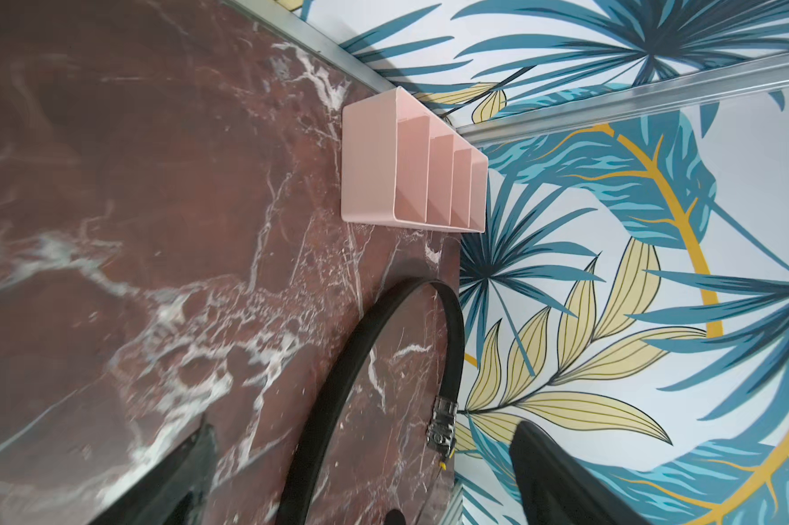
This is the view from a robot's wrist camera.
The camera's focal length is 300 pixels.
Q: What depth would a depth sensor at the camera report for the belt? Roughly is fine.
A: 0.30 meters
Q: Where's the belt relative to the claw, left or right?
A: left
